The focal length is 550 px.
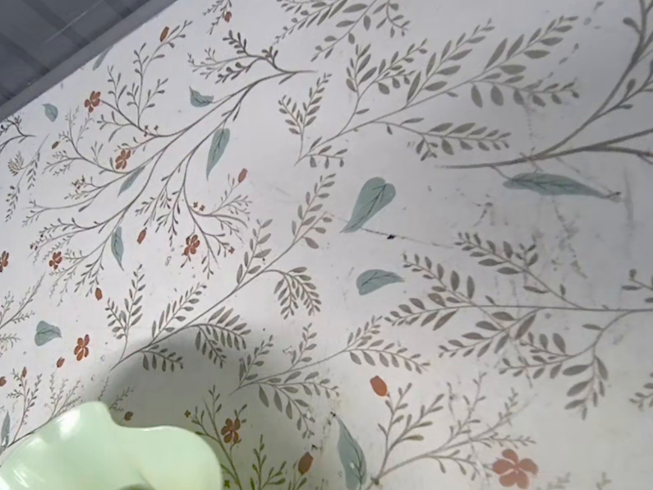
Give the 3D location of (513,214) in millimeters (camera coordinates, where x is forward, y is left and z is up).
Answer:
(255, -78, 11)

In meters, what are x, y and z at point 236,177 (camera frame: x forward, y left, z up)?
(0.340, 0.057, 0.037)

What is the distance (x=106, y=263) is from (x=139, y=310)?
0.05m

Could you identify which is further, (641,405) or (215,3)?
(215,3)

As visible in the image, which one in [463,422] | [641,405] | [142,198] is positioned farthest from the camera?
[142,198]

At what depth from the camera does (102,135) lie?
1.384 ft

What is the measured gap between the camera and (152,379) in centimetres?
32.0

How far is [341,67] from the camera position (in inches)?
12.96

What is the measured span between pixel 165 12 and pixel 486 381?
344 mm

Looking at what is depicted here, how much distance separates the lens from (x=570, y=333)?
22.8 centimetres

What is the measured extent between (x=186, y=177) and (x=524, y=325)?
224 millimetres

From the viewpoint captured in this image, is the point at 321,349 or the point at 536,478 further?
the point at 321,349

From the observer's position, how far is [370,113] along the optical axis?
0.31 metres

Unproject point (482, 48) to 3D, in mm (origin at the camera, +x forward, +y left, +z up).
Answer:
(290, -71, 85)

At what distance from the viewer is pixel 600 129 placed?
25.1 cm

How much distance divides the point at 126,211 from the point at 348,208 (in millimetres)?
173

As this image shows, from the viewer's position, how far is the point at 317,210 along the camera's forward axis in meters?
0.30

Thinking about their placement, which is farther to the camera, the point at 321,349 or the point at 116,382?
the point at 116,382

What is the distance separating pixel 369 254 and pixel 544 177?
8.1 cm

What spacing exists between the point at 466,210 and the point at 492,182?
16 mm

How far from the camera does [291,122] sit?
0.33 meters

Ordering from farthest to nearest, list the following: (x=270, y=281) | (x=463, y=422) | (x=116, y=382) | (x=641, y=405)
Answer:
(x=116, y=382) > (x=270, y=281) > (x=463, y=422) > (x=641, y=405)

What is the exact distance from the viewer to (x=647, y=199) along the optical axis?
234mm
